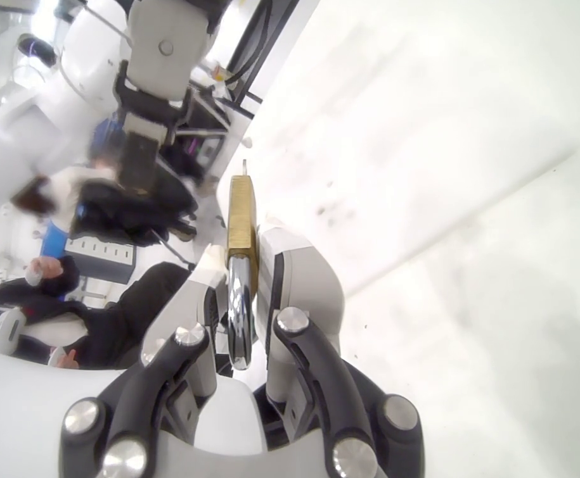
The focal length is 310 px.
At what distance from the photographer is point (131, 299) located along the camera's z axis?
1.115 meters

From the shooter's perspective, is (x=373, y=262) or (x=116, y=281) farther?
(x=116, y=281)

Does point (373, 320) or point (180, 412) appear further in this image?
point (373, 320)

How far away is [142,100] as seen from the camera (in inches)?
7.53

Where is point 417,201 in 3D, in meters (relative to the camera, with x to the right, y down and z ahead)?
(0.111, -0.033, 0.283)

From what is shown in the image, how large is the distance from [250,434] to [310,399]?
399 mm

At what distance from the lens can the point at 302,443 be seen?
62 millimetres

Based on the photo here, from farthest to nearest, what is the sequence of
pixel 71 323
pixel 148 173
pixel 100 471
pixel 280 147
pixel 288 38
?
pixel 288 38, pixel 71 323, pixel 280 147, pixel 148 173, pixel 100 471

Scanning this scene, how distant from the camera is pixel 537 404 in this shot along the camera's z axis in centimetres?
18.2

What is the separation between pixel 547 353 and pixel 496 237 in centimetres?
8.1

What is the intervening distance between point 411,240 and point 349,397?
0.229 m

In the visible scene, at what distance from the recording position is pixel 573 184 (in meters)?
0.202

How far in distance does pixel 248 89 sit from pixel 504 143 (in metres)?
1.168

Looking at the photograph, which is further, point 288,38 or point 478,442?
point 288,38

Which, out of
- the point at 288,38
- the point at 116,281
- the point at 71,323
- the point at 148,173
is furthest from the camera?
the point at 116,281

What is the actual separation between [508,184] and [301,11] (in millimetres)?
1166

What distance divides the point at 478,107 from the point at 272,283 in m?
0.261

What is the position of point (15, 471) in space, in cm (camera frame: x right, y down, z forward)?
(-25.1, 21.5, 22.4)

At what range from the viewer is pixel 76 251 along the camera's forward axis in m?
2.931

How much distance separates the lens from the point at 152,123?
19.4 centimetres

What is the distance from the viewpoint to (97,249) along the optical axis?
310.4 cm

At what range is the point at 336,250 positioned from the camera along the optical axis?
33.8cm

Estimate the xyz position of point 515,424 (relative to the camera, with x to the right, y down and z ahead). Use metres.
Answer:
(0.137, 0.112, 0.186)
